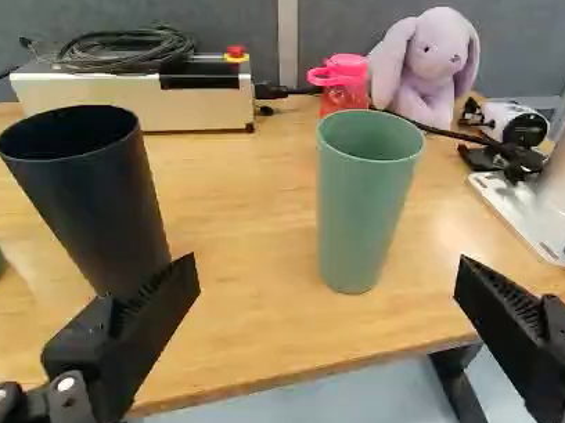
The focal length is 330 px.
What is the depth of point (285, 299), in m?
0.319
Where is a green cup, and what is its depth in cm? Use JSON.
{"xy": [363, 170], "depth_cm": 23.2}
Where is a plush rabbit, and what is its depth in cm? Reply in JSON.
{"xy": [424, 62], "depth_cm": 55.6}
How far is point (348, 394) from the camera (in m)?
0.849
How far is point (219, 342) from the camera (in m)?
0.282
